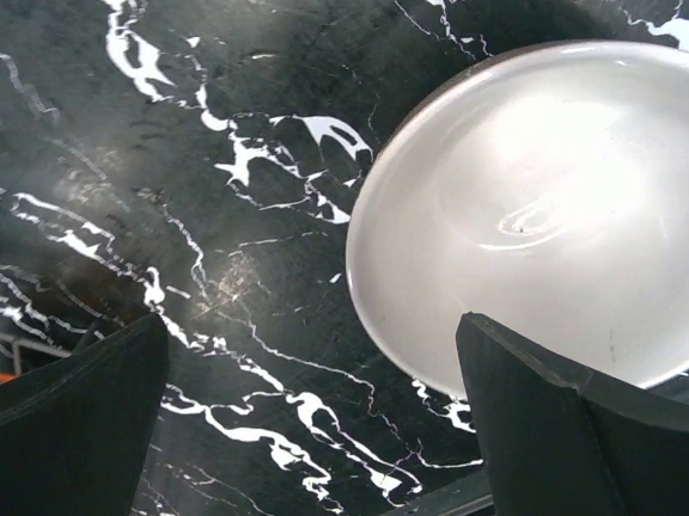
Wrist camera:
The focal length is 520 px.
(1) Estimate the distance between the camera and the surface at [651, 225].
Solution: approx. 170 mm
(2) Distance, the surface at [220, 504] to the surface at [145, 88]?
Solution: approx. 269 mm
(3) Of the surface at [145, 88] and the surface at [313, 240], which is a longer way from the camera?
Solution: the surface at [313, 240]
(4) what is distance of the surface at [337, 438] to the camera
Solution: approx. 289 mm
